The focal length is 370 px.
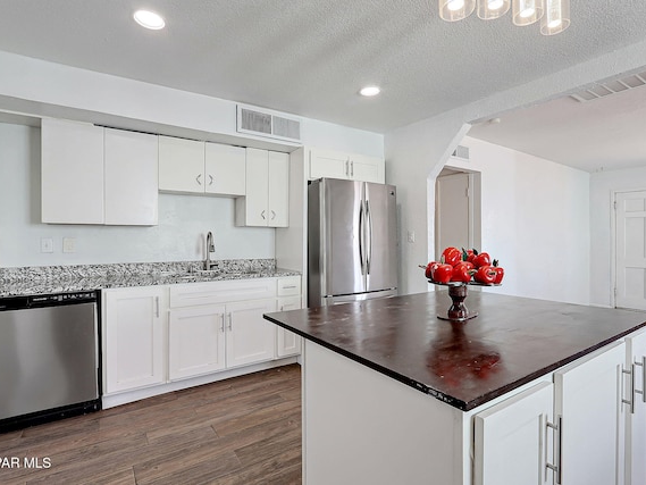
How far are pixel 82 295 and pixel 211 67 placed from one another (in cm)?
180

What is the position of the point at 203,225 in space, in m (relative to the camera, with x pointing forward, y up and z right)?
(3.59, 0.16, -1.15)

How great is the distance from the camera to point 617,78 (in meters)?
2.35

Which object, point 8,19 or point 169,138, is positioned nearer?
point 8,19

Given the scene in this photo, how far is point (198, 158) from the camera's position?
129 inches

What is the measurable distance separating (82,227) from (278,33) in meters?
2.22

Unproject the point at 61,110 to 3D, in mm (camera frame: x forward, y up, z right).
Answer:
(2625, 921, -1821)

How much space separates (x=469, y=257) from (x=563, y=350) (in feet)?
1.85

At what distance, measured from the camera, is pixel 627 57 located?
7.34ft

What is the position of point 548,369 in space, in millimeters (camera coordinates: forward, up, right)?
(1014, -359, 639)

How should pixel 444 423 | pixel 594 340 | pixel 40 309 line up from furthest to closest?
pixel 40 309 > pixel 594 340 > pixel 444 423

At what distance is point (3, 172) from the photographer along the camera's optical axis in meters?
2.82

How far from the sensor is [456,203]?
481 centimetres

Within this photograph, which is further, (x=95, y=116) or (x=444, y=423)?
(x=95, y=116)

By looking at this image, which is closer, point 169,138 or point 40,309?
point 40,309

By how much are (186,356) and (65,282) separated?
104 centimetres

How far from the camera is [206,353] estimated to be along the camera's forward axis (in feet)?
9.92

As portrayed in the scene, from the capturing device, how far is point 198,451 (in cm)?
212

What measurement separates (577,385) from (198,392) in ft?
8.74

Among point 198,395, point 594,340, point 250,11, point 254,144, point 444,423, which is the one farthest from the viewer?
point 254,144

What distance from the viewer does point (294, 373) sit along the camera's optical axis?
3331 millimetres

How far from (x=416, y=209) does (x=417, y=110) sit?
98cm

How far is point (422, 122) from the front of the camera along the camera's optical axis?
3.69 meters
